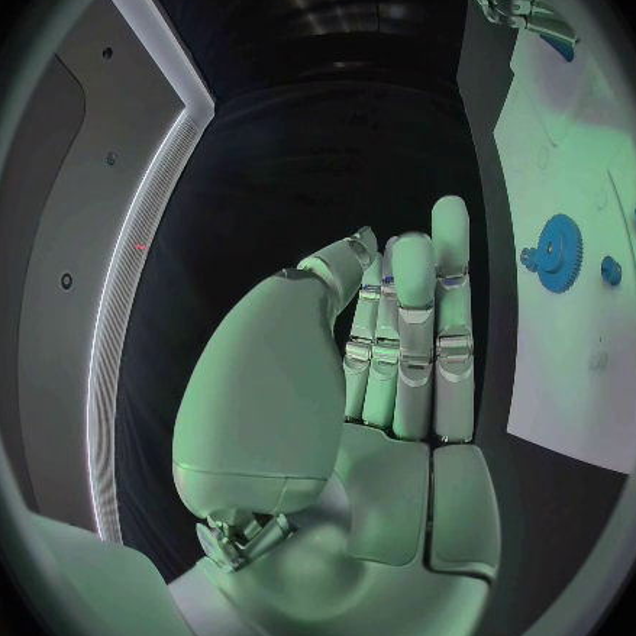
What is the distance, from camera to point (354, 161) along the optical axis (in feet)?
2.027

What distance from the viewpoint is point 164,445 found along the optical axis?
71.6 centimetres

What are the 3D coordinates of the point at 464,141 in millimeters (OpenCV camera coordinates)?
(543, -525, 493)

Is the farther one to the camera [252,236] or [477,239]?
[252,236]

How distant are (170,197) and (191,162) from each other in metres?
0.254

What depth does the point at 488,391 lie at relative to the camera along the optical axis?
0.243 metres

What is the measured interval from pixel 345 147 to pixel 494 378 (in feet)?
2.462

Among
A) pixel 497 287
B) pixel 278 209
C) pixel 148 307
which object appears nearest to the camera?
pixel 497 287

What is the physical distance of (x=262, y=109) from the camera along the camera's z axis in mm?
877

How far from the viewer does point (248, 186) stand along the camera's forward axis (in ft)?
2.564

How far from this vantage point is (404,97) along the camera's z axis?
596 mm

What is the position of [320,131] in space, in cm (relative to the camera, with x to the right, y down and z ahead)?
(0.8, -63.7, 69.6)

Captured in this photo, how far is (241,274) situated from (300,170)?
1.312 ft

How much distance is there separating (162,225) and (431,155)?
153.8cm

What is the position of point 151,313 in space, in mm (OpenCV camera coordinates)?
(-967, -12, 912)

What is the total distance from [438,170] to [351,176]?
0.300 metres

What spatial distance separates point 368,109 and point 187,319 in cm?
108.5

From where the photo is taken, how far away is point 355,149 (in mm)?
624

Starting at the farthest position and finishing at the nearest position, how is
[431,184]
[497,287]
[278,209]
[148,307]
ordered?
[148,307]
[278,209]
[431,184]
[497,287]

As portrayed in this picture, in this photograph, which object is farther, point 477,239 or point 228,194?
point 228,194

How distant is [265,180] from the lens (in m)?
0.748

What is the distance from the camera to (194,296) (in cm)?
78.8
